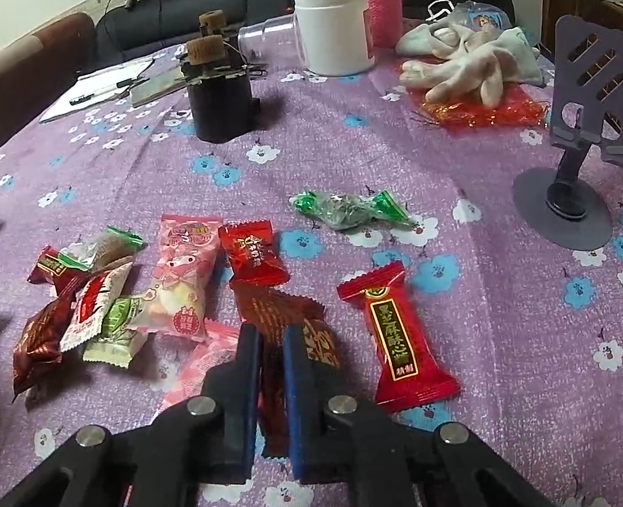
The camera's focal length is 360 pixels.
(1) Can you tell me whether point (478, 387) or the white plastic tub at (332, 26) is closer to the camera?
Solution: point (478, 387)
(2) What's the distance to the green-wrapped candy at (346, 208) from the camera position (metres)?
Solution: 0.204
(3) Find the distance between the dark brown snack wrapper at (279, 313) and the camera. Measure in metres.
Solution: 0.134
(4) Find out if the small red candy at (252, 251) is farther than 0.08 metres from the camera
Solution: yes
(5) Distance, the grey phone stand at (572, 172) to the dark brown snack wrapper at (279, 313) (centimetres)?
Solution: 22.0
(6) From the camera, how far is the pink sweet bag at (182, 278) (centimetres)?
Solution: 17.8
